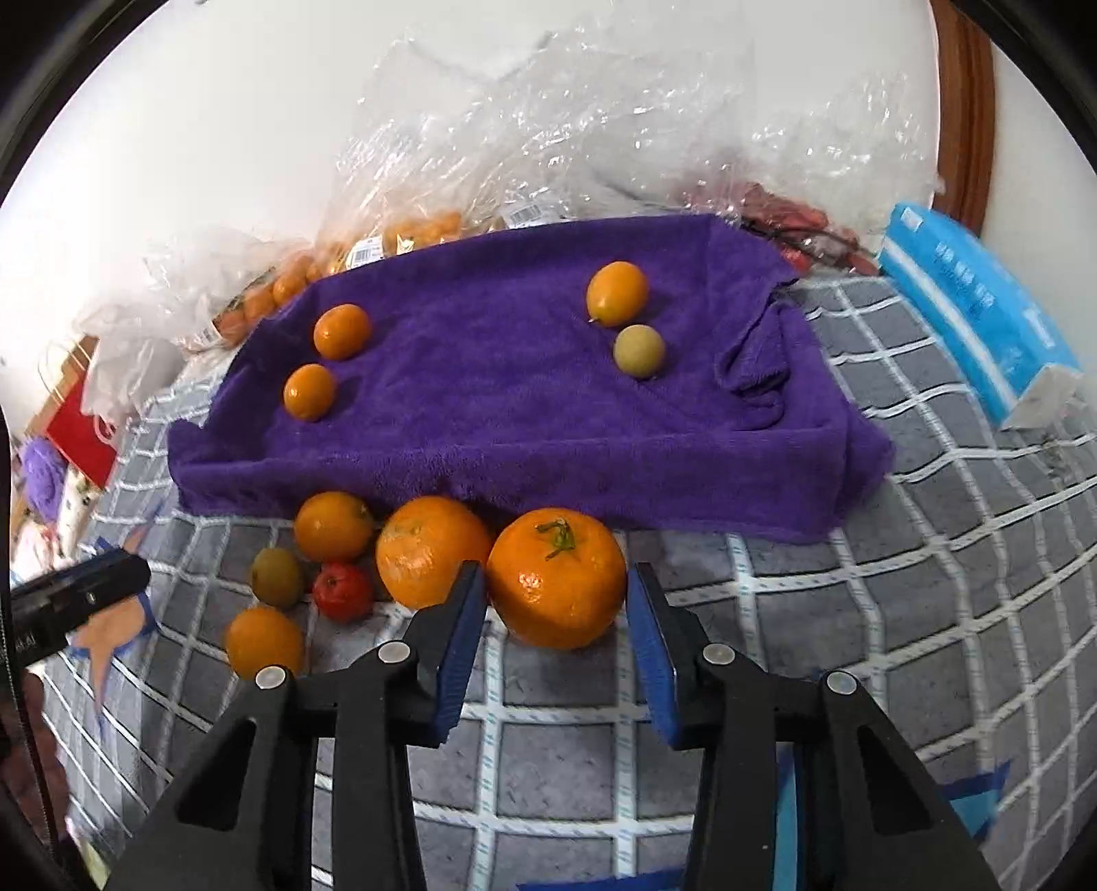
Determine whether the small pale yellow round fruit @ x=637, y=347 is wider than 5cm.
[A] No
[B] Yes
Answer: A
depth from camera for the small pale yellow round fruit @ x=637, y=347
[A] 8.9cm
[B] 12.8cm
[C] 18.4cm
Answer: C
